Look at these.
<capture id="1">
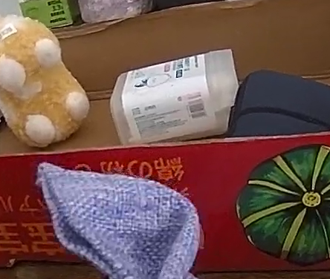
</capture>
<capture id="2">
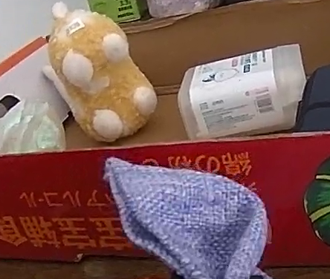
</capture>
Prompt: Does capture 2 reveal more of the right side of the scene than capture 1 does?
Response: No

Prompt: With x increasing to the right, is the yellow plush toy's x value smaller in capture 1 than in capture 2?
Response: Yes

